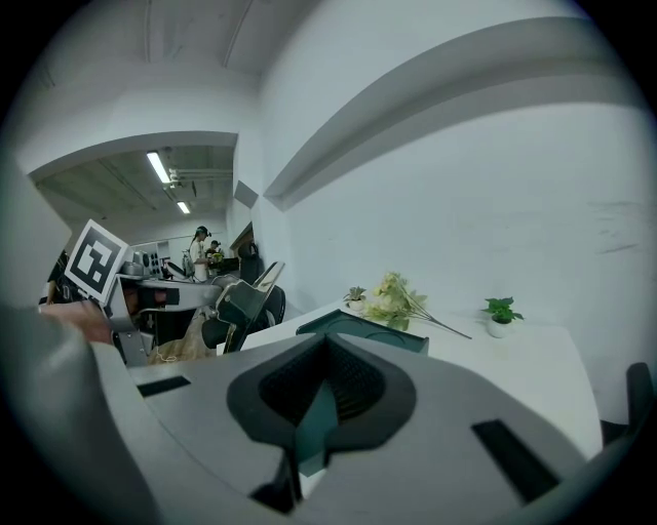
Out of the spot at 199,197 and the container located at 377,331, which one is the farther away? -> the spot at 199,197
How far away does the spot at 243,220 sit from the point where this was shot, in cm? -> 220.3 cm
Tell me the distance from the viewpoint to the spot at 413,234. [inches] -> 18.5 in
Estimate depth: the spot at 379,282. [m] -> 0.610 m
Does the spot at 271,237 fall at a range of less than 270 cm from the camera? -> yes
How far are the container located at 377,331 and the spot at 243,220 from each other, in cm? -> 250.1 cm
